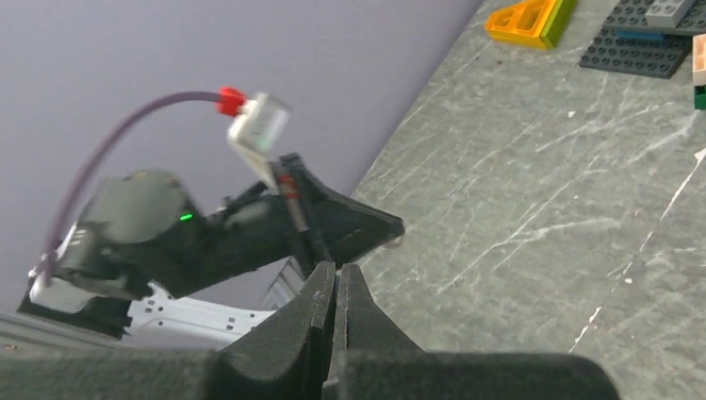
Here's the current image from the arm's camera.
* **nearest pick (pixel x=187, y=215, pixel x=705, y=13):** Pixel x=187, y=215.
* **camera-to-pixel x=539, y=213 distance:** 0.607 metres.
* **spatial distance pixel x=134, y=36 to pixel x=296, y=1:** 0.263 metres.
